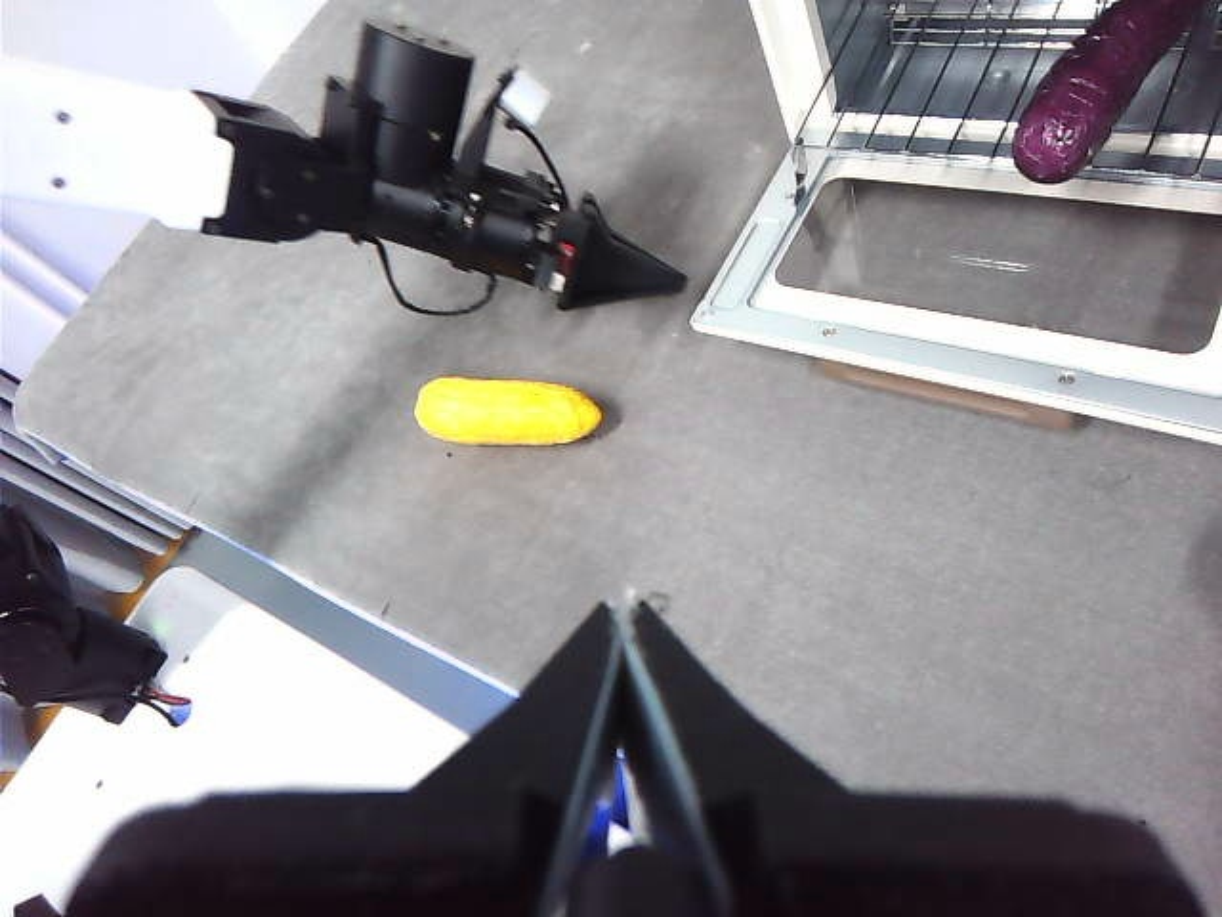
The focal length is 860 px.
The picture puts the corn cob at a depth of 21 in.
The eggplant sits 15 in from the camera.
